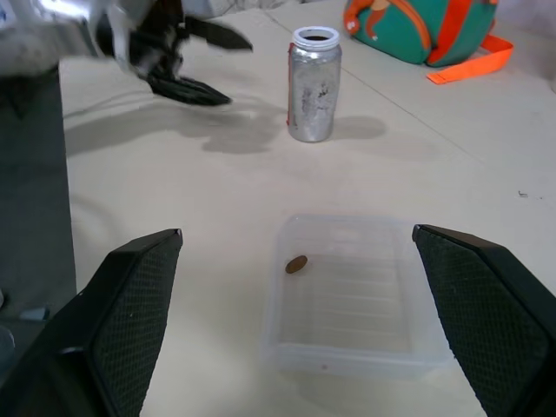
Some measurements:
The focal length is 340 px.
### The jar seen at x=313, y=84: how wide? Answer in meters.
0.051

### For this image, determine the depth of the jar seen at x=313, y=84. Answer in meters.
0.333

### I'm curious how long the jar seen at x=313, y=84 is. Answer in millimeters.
112

